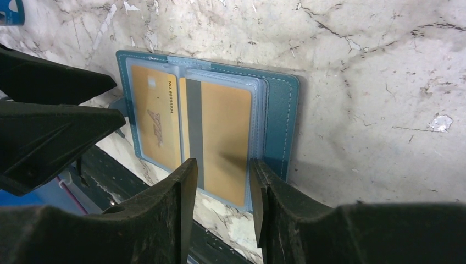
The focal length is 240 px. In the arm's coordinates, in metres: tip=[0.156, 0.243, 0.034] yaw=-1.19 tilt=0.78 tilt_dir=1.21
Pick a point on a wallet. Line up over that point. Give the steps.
Wallet: pixel (211, 109)
Going straight down, the gripper lands at: (234, 156)
Gap right in the picture ≈ -0.016 m
Gap up in the picture ≈ 0.029 m
Picture right, in the arm's axes = (cos(yaw), sin(yaw)) = (cos(-1.19), sin(-1.19)) = (0.372, -0.928)
Picture up, in the arm's axes = (-sin(yaw), cos(yaw)) = (0.928, 0.372)
Move = gap right × picture right + gap up × picture up = -0.016 × (0.372, -0.928) + 0.029 × (0.928, 0.372) = (0.021, 0.026) m
Goal = tip + move = (0.156, 0.243) + (0.021, 0.026) = (0.177, 0.269) m
Length of the move = √(0.021² + 0.026²) = 0.033 m
Already lined up (within 0.02 m)? 0.033 ≥ 0.02, so no
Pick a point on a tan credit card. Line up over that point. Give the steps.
Tan credit card: pixel (154, 82)
Going straight down, the gripper lands at: (234, 156)
Gap right in the picture ≈ -0.072 m
Gap up in the picture ≈ 0.042 m
Picture right, in the arm's axes = (cos(yaw), sin(yaw)) = (cos(-1.19), sin(-1.19)) = (0.372, -0.928)
Picture up, in the arm's axes = (-sin(yaw), cos(yaw)) = (0.928, 0.372)
Move = gap right × picture right + gap up × picture up = -0.072 × (0.372, -0.928) + 0.042 × (0.928, 0.372) = (0.012, 0.082) m
Goal = tip + move = (0.156, 0.243) + (0.012, 0.082) = (0.168, 0.325) m
Length of the move = √(0.012² + 0.082²) = 0.083 m
Already lined up (within 0.02 m)? 0.083 ≥ 0.02, so no
